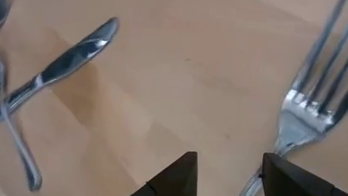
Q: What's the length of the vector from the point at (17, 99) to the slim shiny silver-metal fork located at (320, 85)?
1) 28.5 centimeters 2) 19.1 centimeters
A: 1)
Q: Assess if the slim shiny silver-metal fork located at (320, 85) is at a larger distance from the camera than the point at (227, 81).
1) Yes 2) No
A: 2)
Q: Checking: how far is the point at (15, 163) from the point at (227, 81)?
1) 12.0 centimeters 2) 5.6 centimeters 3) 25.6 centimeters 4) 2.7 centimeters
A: 3)
